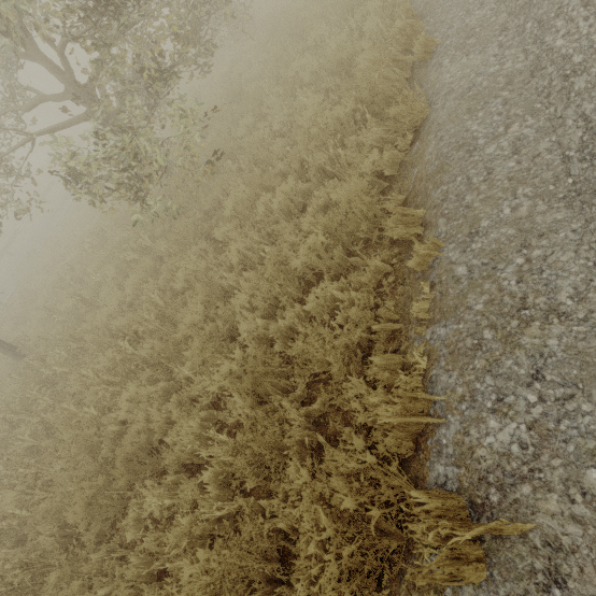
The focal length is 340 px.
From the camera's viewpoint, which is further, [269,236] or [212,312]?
[269,236]

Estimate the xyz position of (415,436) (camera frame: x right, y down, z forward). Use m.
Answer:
(0.91, 1.07, 2.63)

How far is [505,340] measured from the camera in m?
2.28

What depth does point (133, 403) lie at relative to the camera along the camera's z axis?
16.7ft

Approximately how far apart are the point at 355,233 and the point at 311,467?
104 inches

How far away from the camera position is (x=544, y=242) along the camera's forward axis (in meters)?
2.44

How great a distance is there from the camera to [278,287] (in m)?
4.37

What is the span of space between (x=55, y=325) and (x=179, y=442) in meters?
7.19

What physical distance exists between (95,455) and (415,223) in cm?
549

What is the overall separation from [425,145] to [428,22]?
2627mm

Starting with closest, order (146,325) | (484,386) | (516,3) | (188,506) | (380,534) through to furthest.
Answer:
(484,386)
(380,534)
(188,506)
(516,3)
(146,325)

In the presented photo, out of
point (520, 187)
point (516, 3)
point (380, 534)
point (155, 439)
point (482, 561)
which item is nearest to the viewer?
point (482, 561)

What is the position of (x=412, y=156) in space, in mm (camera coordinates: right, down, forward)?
(1413, -1737, 4224)

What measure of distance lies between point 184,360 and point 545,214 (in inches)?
180

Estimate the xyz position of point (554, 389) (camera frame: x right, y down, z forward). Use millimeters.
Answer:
(1505, 539, 1985)

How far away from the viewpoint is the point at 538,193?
104 inches

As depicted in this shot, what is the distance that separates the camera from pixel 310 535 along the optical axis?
2.39m

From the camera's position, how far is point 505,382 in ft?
7.10

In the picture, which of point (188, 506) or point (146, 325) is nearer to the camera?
point (188, 506)

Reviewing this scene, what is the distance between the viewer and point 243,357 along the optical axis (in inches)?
173

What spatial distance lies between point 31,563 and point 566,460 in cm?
600

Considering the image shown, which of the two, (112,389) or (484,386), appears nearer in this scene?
(484,386)

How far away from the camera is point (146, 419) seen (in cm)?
492
